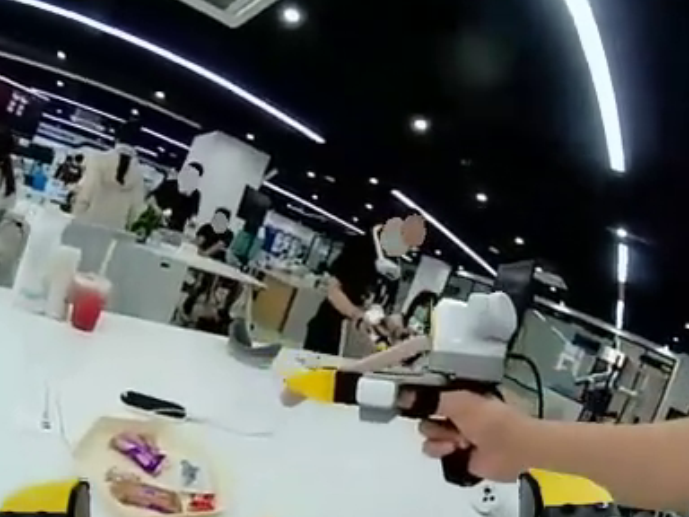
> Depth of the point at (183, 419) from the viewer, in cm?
56.7 centimeters
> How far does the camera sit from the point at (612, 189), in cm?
323.1 centimeters
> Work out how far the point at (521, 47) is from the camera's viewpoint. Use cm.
219.4 centimeters
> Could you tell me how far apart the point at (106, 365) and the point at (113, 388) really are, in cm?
9.6 centimeters
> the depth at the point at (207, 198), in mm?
5453 millimeters
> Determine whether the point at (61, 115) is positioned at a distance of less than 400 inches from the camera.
yep
